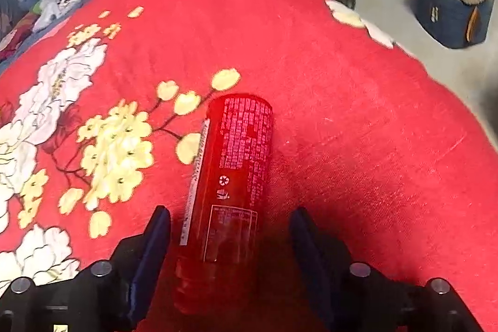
In this image, is the red cylindrical can at pixel (x=233, y=173) narrower than 2 centimeters? Answer yes or no.
No.
Find the real distance, not the image one, between the blanket at pixel (x=350, y=126) and the red cylindrical can at pixel (x=233, y=173). In cm, please. Leave out the unit.
6.0
whats closer to the camera the red cylindrical can at pixel (x=233, y=173) or the blue stool at pixel (x=454, y=9)
red cylindrical can
